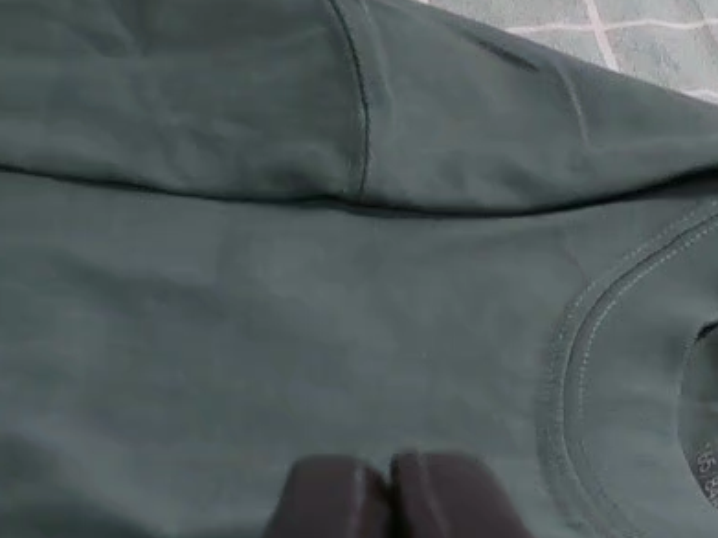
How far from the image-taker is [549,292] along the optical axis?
37.9 centimetres

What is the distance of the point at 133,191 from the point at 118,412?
80 mm

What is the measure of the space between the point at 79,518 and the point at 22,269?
8.2cm

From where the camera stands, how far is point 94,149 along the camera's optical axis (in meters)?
0.422

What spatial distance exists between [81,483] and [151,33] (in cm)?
16.2

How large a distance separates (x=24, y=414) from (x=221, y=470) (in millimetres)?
45

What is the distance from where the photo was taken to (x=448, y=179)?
408 mm

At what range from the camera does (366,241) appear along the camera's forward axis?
0.395 m

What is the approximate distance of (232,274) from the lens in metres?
0.386

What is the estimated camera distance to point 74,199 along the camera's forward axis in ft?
1.340

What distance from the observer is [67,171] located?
417mm

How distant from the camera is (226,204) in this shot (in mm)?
407

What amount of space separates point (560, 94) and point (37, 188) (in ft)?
0.443

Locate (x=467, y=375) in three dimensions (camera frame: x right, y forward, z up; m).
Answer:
(0.023, 0.357, -0.023)

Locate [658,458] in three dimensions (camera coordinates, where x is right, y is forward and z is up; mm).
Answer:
(59, 335, -37)

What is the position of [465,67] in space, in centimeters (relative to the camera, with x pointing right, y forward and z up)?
(2.8, 42.9, 5.2)

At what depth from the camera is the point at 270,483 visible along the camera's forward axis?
0.333 metres
